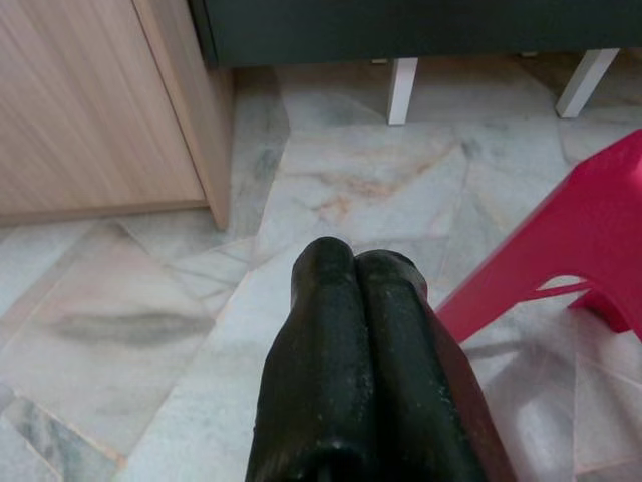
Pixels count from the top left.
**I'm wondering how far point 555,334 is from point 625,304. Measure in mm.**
440 mm

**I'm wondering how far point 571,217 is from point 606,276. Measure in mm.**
45 mm

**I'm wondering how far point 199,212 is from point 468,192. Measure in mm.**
516 mm

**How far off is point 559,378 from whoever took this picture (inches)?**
23.0 in

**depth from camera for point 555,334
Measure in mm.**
620 mm

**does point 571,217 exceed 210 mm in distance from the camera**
yes

